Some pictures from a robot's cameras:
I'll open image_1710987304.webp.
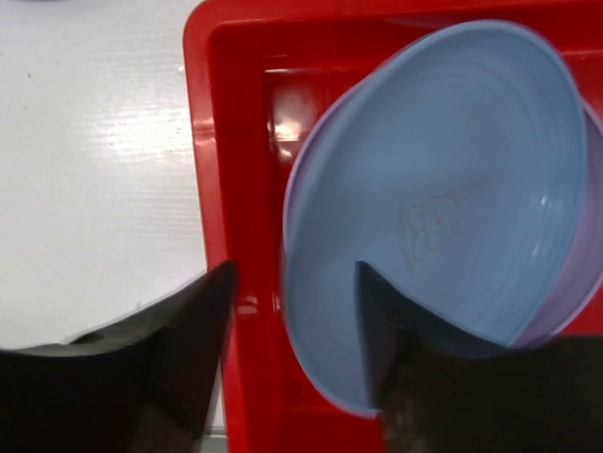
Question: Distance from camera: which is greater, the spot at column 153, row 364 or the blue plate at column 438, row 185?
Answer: The blue plate at column 438, row 185

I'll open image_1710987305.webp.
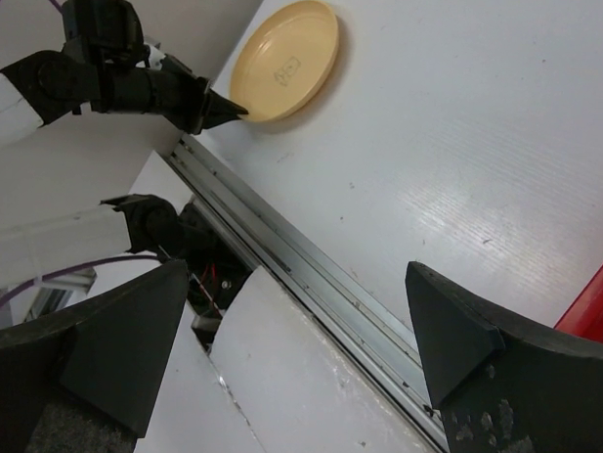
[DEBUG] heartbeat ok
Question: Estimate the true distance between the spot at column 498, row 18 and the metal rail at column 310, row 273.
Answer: 34.1 cm

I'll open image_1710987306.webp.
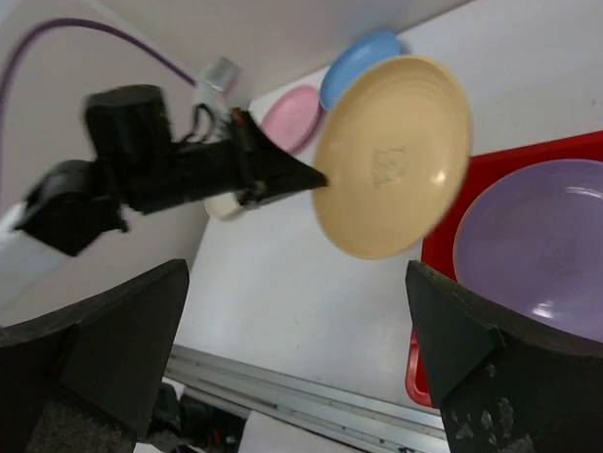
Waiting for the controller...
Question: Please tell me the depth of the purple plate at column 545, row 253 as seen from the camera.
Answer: 39.1 cm

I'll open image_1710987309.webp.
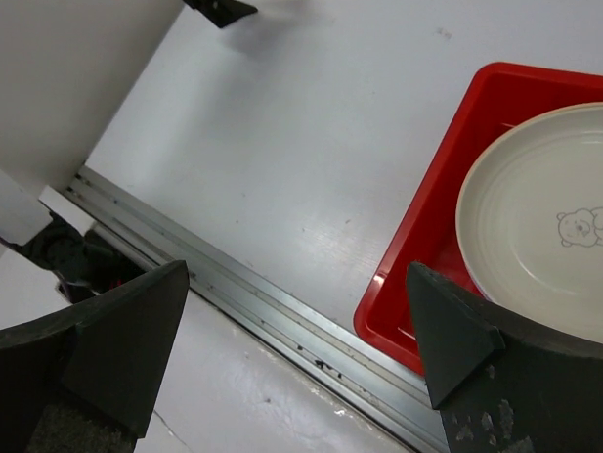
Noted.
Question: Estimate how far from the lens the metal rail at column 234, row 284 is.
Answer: 50.0 cm

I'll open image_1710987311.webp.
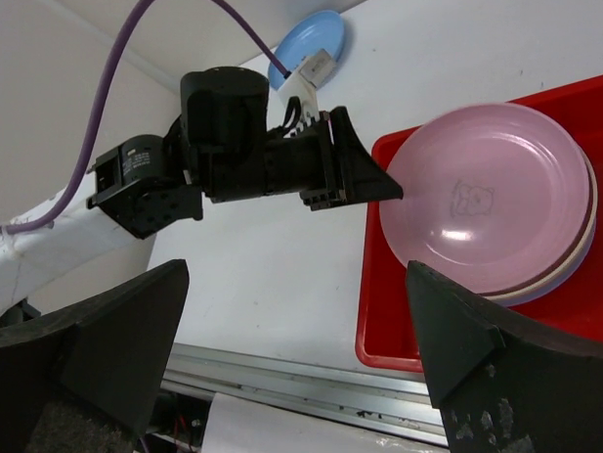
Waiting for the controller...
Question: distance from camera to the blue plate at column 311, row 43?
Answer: 81.6 cm

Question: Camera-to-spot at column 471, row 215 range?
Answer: 41.5 cm

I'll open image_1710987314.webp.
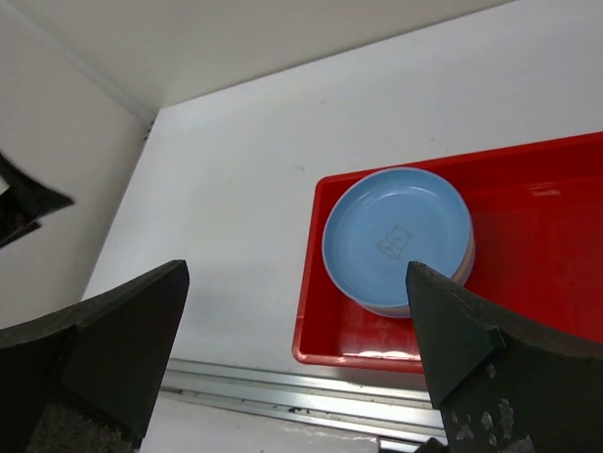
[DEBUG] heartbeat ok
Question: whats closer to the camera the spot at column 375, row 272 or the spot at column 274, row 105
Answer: The spot at column 375, row 272

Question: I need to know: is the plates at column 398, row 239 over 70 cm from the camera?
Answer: No

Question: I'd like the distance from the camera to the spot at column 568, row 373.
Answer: 5.5 cm

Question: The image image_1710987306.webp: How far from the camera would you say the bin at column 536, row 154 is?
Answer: 41.5 cm

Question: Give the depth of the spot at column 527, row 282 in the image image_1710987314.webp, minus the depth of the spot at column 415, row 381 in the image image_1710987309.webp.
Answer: 11.3 cm

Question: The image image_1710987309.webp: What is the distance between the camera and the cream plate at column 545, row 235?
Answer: 31.4 cm

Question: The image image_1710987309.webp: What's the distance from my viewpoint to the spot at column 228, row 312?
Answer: 49.2 cm

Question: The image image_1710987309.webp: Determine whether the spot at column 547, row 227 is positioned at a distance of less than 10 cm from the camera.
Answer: No

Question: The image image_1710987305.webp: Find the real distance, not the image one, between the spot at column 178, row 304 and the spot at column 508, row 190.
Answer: 31.1 cm

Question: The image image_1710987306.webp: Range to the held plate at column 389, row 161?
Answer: 38.2 cm

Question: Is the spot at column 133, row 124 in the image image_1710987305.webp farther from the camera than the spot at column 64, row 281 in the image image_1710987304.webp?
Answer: Yes

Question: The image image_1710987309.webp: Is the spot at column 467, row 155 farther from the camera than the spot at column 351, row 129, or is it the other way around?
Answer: The spot at column 351, row 129

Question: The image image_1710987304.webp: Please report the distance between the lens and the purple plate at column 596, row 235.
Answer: 23.8 cm

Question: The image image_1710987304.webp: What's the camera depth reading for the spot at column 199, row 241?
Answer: 28.1 cm

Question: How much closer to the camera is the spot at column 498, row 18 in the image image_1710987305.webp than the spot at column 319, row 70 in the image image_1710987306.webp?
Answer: 54.5 cm

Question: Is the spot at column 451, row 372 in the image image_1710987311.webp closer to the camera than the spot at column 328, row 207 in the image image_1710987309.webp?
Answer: Yes

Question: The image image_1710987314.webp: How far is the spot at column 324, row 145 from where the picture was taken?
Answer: 76.5 cm

